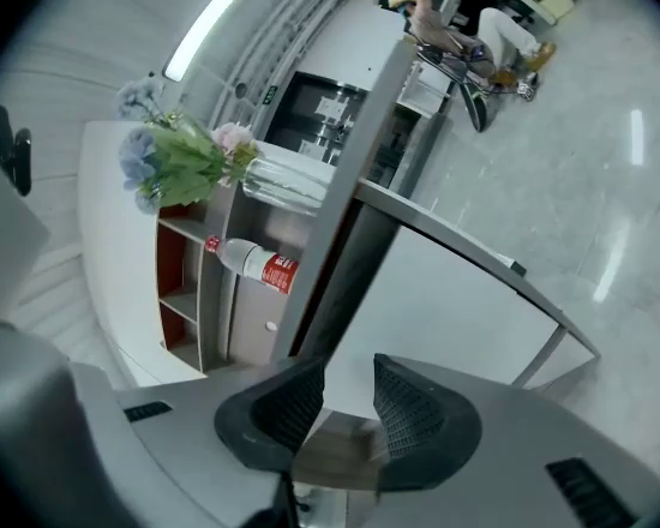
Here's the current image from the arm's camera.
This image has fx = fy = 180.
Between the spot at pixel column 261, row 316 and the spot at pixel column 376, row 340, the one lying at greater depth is the spot at pixel column 261, row 316.
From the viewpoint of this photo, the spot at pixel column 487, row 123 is 36.9 inches away.
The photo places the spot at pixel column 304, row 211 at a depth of 10.0 inches.
